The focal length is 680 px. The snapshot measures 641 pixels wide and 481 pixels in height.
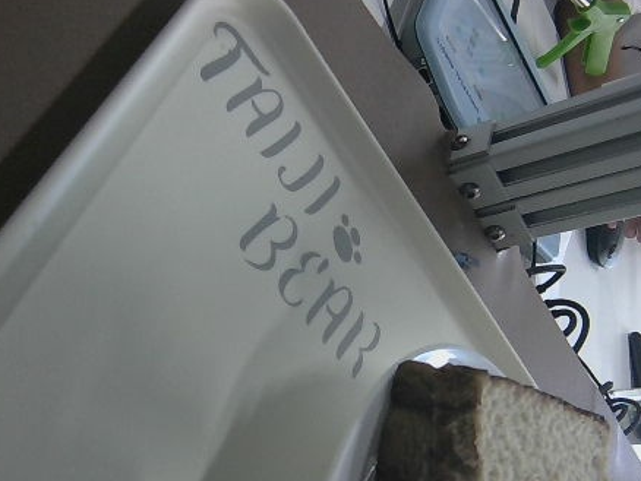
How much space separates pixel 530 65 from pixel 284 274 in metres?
0.655

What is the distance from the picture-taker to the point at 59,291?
16.4cm

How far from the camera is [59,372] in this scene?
0.159 m

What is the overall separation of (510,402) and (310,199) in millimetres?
101

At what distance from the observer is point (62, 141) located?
0.176 m

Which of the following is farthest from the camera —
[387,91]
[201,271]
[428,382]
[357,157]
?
[387,91]

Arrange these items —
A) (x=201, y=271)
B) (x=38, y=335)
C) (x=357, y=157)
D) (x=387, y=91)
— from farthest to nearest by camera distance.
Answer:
(x=387, y=91) → (x=357, y=157) → (x=201, y=271) → (x=38, y=335)

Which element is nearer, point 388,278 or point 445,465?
point 445,465

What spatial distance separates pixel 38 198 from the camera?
0.161 metres

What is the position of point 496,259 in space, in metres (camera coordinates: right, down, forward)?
(0.098, 0.011, 0.385)

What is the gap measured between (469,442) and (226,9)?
6.54 inches

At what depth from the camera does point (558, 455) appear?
0.244 m

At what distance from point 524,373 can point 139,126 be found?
24.8cm

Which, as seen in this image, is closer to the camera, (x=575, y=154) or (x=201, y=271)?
(x=201, y=271)

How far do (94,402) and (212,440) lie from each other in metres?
0.042

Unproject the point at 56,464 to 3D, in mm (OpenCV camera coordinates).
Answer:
(-61, 52, 153)

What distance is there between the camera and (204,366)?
0.646ft

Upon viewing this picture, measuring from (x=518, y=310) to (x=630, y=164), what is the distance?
0.364 ft

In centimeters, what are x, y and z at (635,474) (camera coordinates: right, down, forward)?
(24.7, 18.4, 53.6)

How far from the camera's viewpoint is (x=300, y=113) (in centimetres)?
26.5

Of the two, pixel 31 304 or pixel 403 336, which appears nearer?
pixel 31 304

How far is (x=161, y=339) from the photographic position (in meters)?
0.186

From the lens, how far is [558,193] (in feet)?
1.146
